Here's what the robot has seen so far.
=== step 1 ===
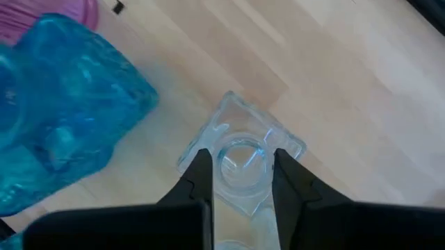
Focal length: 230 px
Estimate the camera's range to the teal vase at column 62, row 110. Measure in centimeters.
11.5
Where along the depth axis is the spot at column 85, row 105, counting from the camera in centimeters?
11.9
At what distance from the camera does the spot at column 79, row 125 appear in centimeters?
12.5
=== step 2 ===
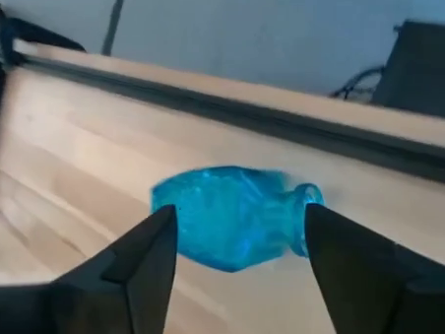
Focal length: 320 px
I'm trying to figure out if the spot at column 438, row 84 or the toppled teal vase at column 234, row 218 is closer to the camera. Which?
toppled teal vase at column 234, row 218
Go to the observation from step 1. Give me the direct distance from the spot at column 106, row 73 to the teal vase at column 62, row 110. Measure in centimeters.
2.9
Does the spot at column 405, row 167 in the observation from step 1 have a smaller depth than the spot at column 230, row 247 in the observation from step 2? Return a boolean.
false
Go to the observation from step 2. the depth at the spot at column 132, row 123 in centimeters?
34.9
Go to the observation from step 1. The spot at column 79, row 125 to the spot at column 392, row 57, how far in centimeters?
39.1
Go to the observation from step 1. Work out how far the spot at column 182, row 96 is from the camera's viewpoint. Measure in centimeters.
35.6
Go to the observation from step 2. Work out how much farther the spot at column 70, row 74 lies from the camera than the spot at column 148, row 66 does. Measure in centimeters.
6.1
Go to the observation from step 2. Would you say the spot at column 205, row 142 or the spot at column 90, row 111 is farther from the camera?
spot at column 90, row 111
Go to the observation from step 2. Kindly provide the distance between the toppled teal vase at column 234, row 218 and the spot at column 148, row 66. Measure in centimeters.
21.0
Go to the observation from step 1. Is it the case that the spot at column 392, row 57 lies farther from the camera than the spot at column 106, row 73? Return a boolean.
true
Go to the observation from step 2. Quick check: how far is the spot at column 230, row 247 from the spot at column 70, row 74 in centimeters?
32.4
